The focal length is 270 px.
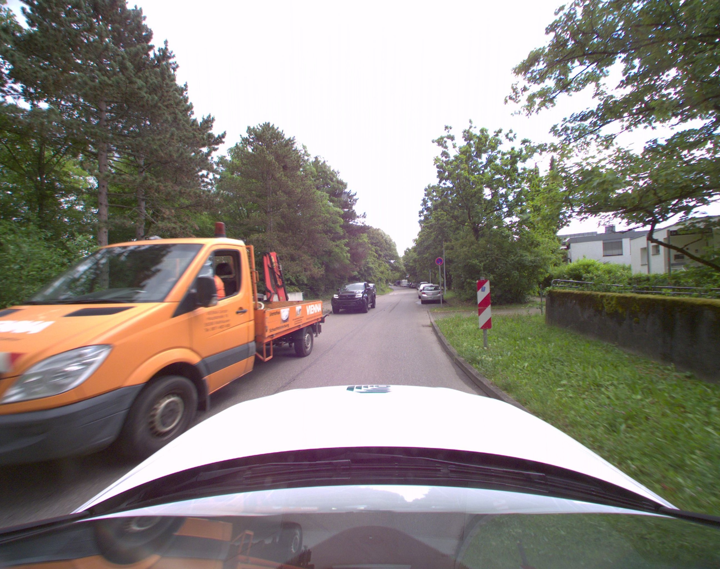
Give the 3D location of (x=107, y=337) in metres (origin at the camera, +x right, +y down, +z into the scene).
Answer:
(-2.22, 0.47, 2.33)

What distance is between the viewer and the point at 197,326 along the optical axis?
9.82 feet

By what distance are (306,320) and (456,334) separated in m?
3.45

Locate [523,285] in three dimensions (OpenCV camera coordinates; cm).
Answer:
(822, 12, 1395)

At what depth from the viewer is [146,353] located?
2445 millimetres

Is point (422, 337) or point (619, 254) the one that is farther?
point (619, 254)

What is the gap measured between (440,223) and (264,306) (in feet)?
53.3

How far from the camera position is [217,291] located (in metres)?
3.25

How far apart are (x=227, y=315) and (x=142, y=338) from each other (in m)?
1.04

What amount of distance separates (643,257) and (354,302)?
22093 mm

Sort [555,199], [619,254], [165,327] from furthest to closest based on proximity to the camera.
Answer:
[619,254] > [555,199] > [165,327]

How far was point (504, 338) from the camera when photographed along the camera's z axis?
20.1 ft

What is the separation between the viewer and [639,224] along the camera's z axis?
18.8 feet

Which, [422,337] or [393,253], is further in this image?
[393,253]

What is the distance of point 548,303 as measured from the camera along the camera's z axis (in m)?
7.47

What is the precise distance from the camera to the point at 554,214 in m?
5.70

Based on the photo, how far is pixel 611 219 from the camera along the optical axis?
6772 mm

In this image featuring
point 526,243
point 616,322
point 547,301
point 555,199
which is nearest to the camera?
point 616,322

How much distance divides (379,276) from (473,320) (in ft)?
120

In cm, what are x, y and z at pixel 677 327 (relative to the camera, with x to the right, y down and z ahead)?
(455, 64, 393)

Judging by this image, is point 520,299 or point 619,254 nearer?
point 520,299

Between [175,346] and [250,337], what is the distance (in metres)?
1.27

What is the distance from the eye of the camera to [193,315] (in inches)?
117
